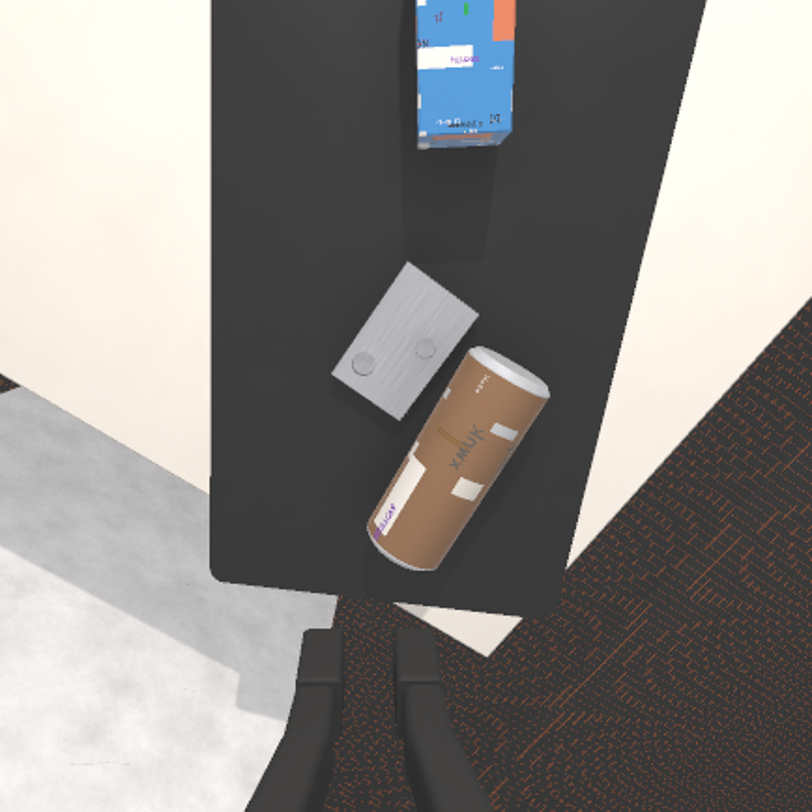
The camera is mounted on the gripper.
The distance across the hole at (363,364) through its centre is 15 millimetres.
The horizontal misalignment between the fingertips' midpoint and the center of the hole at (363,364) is 23 millimetres.
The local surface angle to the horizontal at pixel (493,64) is 0°.
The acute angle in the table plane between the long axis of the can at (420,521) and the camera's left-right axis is 61°.
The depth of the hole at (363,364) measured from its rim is 5 millimetres.
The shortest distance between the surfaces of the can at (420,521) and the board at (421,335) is 9 millimetres.
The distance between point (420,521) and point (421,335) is 109 millimetres.
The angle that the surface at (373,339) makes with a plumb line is 89°.
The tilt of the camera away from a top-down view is 16°.
